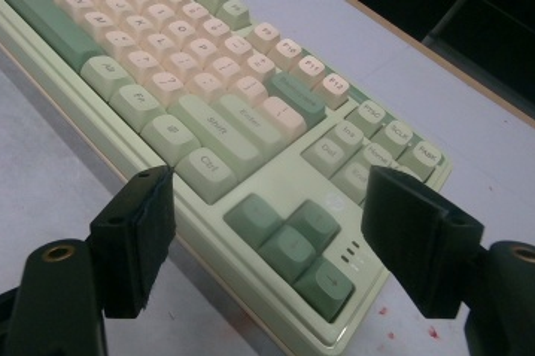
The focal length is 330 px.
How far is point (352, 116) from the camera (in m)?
0.188
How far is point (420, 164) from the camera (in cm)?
17.5
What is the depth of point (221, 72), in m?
0.177
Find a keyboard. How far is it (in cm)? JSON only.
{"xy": [182, 85], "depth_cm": 16.1}
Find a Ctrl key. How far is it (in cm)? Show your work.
Location: (201, 169)
Edge pixels: (189, 155), (224, 192)
Apparent span = √((224 − 189)² + (192 − 155)²) = 51 px
Actual span ≈ 2.1 cm
Depth = focal length × actual span ÷ apparent span = 330 × 2.1 ÷ 51 = 13.6 cm
